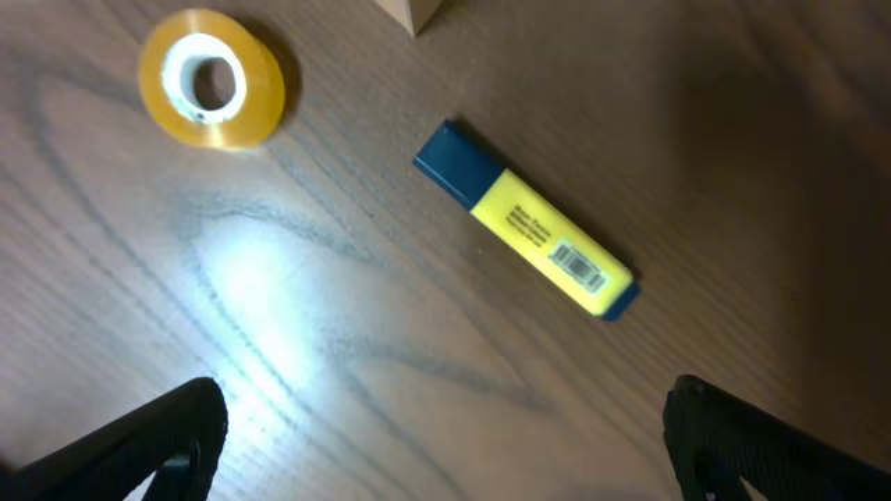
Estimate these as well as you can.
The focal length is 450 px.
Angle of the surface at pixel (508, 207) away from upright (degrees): 88 deg
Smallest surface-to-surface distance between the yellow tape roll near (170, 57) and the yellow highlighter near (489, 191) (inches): 2.5 inches
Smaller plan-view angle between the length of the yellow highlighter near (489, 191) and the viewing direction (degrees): 50 deg
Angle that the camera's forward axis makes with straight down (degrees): 7 deg
